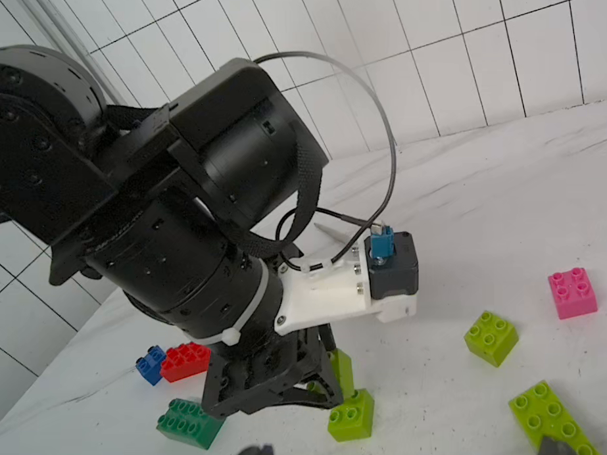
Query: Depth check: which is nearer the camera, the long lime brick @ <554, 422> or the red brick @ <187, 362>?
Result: the long lime brick
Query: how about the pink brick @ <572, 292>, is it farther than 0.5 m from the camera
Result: no
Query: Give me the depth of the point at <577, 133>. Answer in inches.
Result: 19.7 in
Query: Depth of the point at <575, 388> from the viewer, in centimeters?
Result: 29.8 cm
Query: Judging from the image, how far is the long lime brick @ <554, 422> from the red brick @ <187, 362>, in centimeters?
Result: 39.9 cm
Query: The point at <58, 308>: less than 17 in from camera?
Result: no
